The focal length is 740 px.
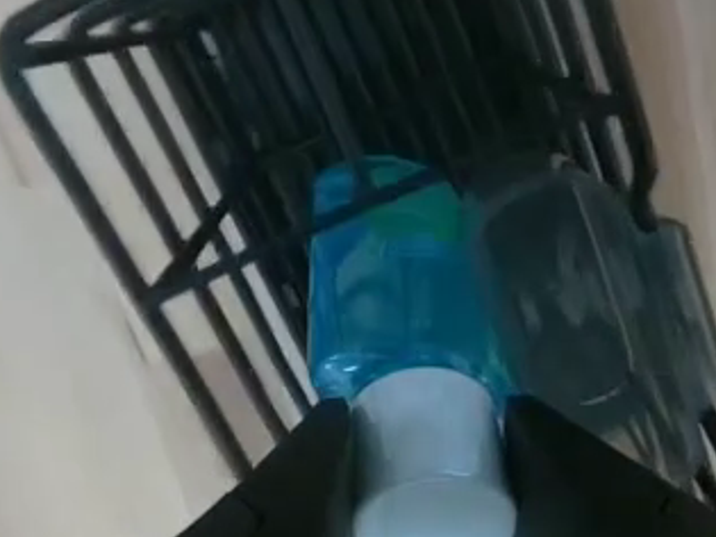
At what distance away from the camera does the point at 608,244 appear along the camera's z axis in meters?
0.141

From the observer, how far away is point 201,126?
0.204 meters

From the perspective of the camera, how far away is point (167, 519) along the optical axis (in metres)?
0.242

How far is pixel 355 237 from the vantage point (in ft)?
0.461

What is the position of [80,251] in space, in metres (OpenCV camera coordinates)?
(-0.081, -0.005, 0.217)

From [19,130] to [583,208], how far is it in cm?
15.5

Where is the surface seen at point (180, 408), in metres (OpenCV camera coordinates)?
(-0.056, 0.044, 0.230)

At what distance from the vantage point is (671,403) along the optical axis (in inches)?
5.40

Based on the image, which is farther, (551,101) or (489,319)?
(551,101)

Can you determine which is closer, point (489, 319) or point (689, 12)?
point (489, 319)

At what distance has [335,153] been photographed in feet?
0.659

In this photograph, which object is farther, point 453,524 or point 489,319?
point 489,319

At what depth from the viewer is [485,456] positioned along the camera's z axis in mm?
96

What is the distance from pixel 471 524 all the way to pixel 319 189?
0.087 m

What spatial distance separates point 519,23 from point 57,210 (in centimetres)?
13.8

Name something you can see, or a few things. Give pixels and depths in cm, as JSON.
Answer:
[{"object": "blue bottle", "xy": [396, 310], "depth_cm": 11.9}]

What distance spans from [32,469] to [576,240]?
0.191 metres

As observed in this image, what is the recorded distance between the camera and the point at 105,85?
204 millimetres
